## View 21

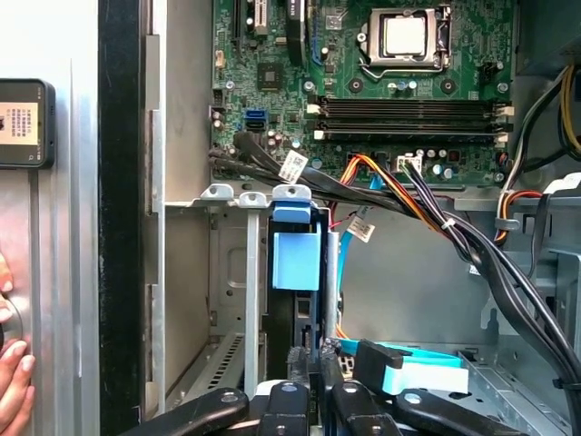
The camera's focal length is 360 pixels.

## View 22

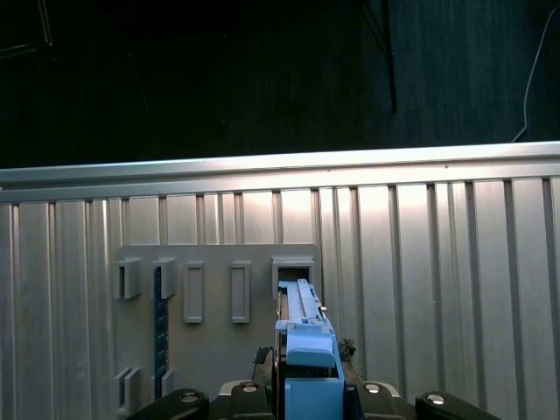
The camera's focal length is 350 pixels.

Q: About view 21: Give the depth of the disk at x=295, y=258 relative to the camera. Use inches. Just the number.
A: 6.5
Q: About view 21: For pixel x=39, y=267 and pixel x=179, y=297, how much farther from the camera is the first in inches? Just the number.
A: 3.7
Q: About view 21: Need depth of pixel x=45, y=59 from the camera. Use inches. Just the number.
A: 12.9
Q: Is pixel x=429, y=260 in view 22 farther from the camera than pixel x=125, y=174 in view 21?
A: Yes.
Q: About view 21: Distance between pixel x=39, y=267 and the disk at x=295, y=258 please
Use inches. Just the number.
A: 11.8
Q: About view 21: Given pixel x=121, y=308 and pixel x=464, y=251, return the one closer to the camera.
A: pixel x=121, y=308
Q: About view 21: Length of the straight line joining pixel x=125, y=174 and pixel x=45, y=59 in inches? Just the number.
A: 10.6
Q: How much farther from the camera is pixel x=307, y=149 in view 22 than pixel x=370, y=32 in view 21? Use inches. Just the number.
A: 33.8
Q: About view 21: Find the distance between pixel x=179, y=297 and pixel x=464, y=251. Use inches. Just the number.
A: 7.7
